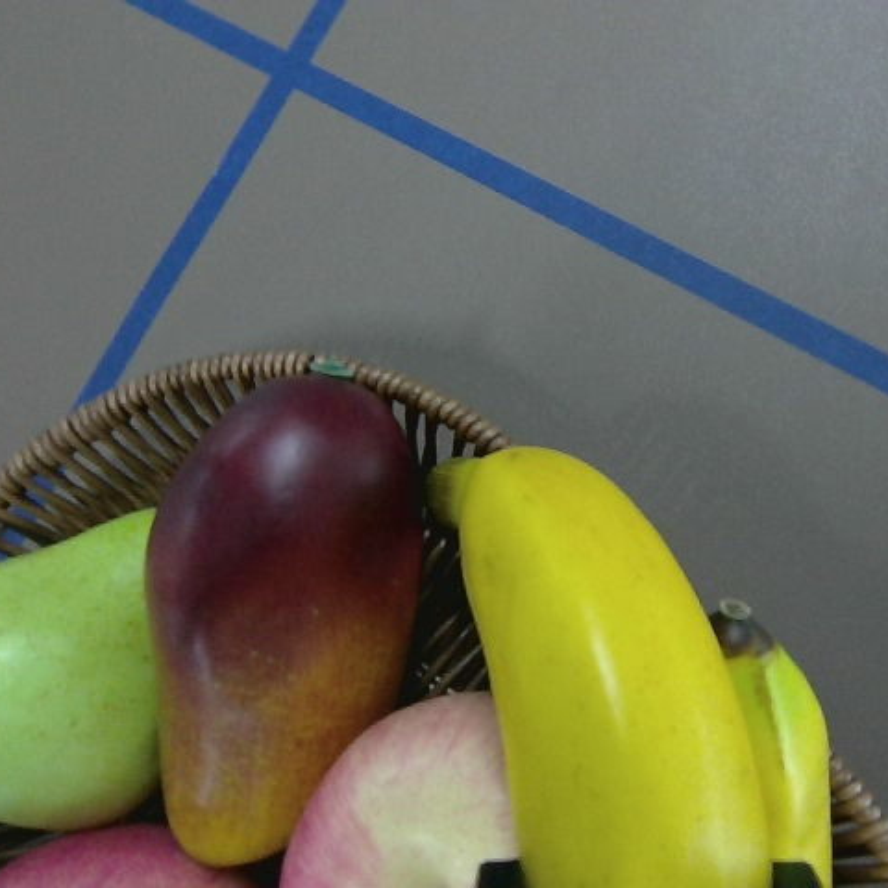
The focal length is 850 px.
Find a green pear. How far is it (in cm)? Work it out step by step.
Location: (65, 665)
Opposite edges: (68, 539), (68, 829)
Apparent size = 829 − 539 = 290 px
Physical size ≈ 7.3 cm
Depth = focal length × physical size ÷ apparent size = 850 × 7.3 ÷ 290 = 21.4 cm
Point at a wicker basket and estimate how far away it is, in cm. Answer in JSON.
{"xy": [102, 463], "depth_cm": 24.9}
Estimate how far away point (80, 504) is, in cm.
25.4
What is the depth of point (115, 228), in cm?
29.6
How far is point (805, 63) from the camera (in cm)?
25.8
